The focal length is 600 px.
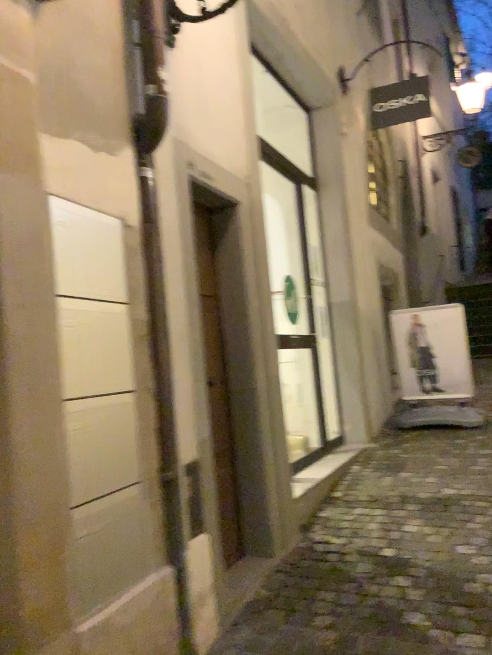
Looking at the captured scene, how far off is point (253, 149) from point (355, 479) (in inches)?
93.2

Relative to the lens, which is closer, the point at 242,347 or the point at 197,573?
the point at 197,573

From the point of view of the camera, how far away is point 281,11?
420 centimetres

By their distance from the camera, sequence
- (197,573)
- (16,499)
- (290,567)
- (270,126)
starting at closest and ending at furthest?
(16,499) → (197,573) → (290,567) → (270,126)

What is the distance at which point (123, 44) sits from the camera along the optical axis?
231 centimetres

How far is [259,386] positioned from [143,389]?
121 cm

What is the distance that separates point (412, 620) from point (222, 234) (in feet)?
6.73

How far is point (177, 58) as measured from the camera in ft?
8.71

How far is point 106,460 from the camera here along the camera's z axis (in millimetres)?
1947

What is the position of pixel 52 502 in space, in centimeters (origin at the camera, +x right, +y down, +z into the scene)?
(-54, 49, 169)

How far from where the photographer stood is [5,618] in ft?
5.14

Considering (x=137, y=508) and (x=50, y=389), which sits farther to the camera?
(x=137, y=508)

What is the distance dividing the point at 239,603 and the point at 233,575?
235 millimetres

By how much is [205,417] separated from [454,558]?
142 cm

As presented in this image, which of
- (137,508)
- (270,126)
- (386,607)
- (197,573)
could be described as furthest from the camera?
(270,126)

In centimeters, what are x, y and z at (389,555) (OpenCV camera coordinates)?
(71, 114, 303)

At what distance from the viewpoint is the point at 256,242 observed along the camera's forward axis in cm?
340

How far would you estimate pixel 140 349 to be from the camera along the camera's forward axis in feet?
7.23

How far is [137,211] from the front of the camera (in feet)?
7.43

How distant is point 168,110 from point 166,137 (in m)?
0.15

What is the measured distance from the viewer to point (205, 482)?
2.52 m

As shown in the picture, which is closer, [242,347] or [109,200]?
[109,200]

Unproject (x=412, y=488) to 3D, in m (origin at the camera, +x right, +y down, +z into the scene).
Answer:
(1.09, 1.05, 3.98)
